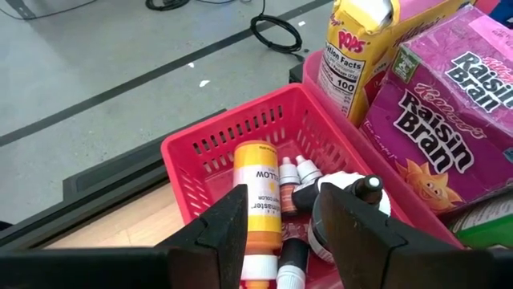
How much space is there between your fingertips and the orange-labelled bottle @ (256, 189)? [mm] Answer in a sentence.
Measured at the fingertips, my distance to the orange-labelled bottle @ (256, 189) is 68 millimetres.
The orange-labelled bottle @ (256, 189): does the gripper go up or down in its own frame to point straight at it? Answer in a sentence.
For pointing at the orange-labelled bottle @ (256, 189), the required vertical shift in the gripper frame is down.
